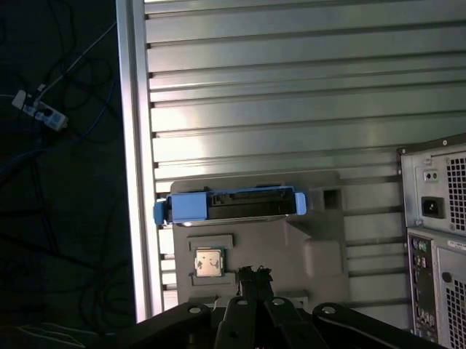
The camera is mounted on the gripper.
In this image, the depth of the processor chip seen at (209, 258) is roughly 13.8 inches.
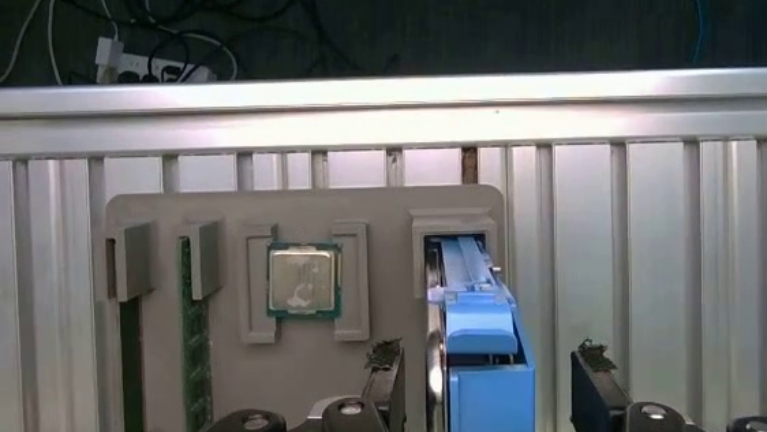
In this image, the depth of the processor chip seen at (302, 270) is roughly 10.4 inches.
